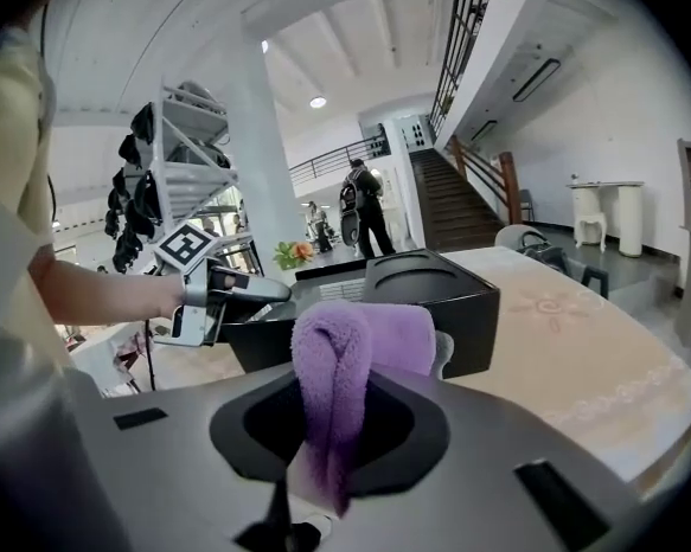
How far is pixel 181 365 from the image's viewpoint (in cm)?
22.3

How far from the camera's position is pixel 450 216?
9.136 ft

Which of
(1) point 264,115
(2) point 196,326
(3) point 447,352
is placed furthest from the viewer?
(1) point 264,115

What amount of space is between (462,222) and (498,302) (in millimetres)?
3270

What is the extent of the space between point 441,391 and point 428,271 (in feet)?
0.478

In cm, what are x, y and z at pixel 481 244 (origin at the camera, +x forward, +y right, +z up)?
(233.7, 205.2, 46.4)

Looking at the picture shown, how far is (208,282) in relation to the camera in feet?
0.607

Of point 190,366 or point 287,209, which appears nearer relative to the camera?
point 190,366

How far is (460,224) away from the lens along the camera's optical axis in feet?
8.679

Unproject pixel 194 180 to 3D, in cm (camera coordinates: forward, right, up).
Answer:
(82.2, -92.8, 59.6)

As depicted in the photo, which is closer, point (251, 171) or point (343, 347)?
point (343, 347)

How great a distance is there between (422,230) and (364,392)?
276.9 cm

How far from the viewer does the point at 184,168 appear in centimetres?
64.0

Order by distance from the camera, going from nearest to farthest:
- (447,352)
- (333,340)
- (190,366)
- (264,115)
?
(333,340) < (447,352) < (190,366) < (264,115)

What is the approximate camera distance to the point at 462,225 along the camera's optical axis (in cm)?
261.3

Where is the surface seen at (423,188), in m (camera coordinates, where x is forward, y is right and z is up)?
(2.280, 1.108, 1.217)

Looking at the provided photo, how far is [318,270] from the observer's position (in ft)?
1.101

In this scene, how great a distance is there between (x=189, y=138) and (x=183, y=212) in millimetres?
839

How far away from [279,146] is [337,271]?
108.9 cm

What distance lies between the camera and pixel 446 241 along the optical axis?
8.457 feet

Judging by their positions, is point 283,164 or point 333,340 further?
point 283,164

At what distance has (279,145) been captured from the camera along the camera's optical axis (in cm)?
93.9

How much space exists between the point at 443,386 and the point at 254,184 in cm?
111.8
